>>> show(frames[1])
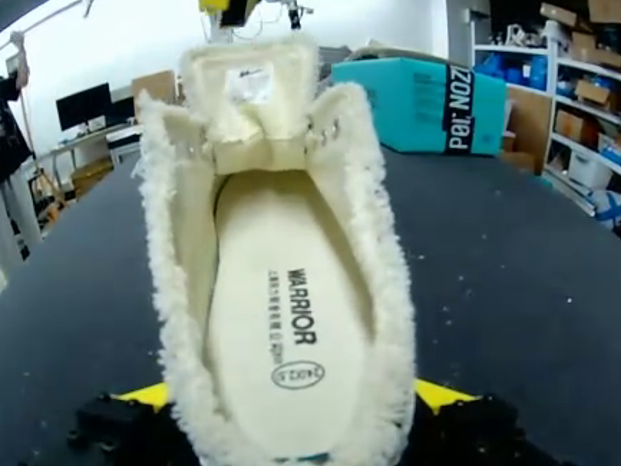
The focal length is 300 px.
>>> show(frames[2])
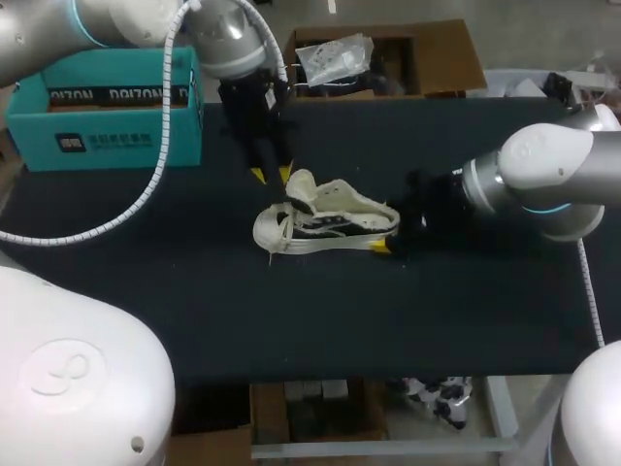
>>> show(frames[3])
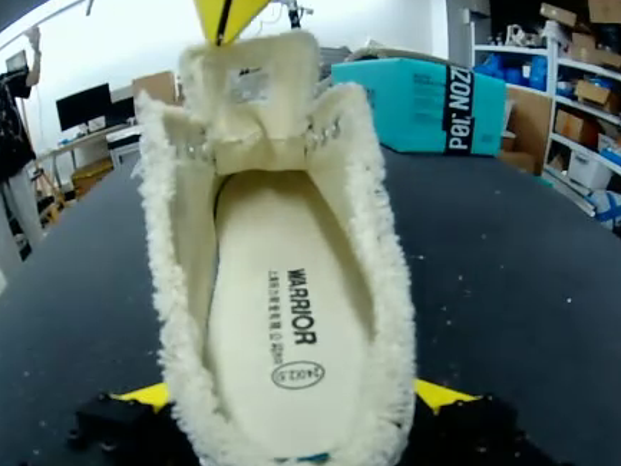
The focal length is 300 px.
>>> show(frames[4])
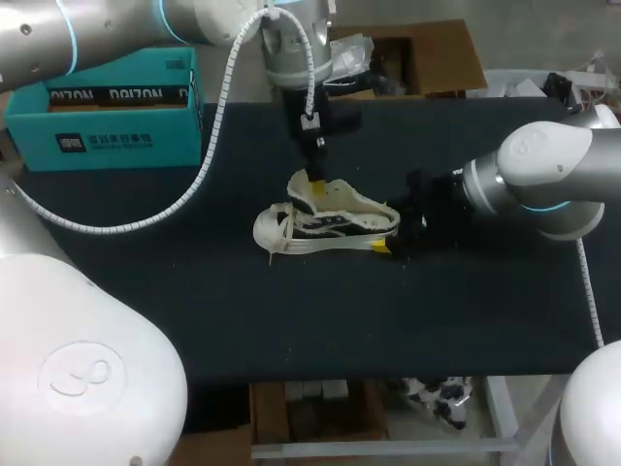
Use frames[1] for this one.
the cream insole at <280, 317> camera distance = 10.9 centimeters.
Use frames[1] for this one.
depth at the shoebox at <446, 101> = 39.7 centimeters.
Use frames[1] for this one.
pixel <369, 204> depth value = 9.4 centimeters.
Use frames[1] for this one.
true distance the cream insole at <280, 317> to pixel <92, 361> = 10.7 centimeters.
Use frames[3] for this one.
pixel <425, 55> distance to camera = 165.3 centimeters.
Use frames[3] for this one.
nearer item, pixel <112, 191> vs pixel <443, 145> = Pixel <112, 191>.
